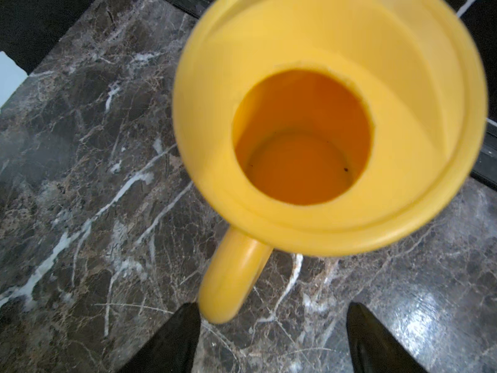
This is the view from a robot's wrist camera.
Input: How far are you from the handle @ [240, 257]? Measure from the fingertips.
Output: 4 cm
